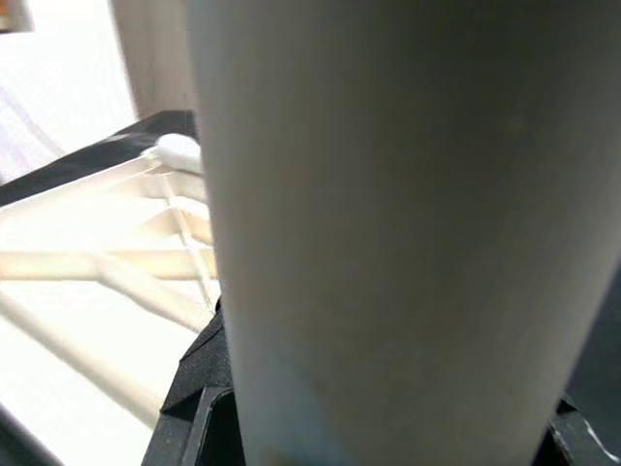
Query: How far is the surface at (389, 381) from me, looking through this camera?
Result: about 2.0 inches
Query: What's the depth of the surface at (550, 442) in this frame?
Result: about 2.4 inches
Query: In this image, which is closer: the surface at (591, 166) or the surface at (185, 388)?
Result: the surface at (591, 166)
